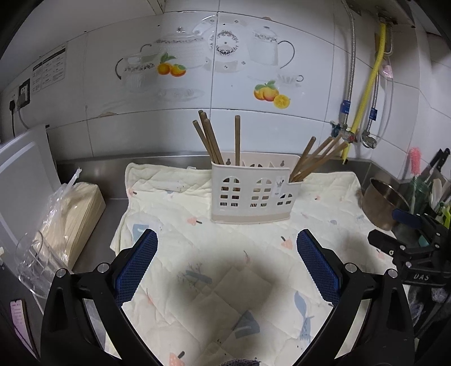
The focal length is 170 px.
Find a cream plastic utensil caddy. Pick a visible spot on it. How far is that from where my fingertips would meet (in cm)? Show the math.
Where the fingertips would meet: at (226, 227), depth: about 13.1 cm
Cream plastic utensil caddy: at (254, 192), depth: about 33.7 cm
Forward = object depth - fingertip depth = 33.7 - 13.1 = 20.6 cm
Right of the fingertips: about 5.3 cm
Down from the fingertips: about -1.4 cm
Straight-line distance = sqrt(forward^2 + right^2 + down^2) = sqrt(20.6^2 + 5.3^2 + (-1.4)^2) = 21.3 cm
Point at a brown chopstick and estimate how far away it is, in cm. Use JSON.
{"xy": [296, 171], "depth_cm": 31.2}
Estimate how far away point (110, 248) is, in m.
0.281
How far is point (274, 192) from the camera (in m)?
0.342
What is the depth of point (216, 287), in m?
0.243
